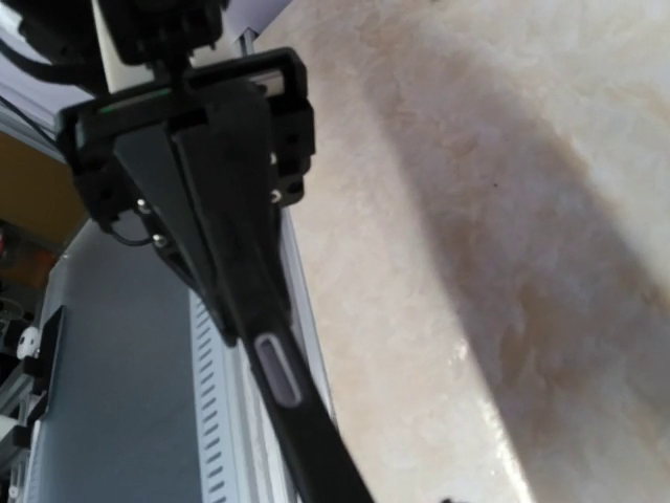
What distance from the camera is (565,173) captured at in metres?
0.257

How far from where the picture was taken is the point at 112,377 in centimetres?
52.2

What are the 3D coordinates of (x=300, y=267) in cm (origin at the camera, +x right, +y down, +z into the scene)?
(-2.0, 1.1, 37.8)

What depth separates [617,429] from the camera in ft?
0.632

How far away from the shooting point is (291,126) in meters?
0.216

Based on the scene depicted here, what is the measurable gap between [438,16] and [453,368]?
270 mm

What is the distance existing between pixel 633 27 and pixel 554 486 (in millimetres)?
239

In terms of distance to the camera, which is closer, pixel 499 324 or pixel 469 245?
pixel 499 324

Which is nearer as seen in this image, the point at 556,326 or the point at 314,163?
the point at 556,326

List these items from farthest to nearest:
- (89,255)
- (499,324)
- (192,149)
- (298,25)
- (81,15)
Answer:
(89,255) → (298,25) → (499,324) → (81,15) → (192,149)

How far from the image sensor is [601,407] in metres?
0.201

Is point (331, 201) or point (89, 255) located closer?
point (331, 201)

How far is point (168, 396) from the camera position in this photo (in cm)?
43.0

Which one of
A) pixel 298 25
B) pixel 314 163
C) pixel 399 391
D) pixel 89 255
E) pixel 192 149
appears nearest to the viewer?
pixel 192 149

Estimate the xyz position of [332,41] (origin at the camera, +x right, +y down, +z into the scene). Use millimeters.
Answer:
(2, -199, 487)

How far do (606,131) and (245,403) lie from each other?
0.279 metres

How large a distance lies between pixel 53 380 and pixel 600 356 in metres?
0.647

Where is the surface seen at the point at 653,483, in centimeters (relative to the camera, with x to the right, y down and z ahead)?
(12.3, 8.8, 17.4)

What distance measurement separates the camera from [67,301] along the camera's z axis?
28.73 inches

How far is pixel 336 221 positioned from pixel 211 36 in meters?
0.219

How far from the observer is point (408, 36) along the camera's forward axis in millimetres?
402

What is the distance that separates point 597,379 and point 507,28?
0.234 m

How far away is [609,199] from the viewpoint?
234 millimetres
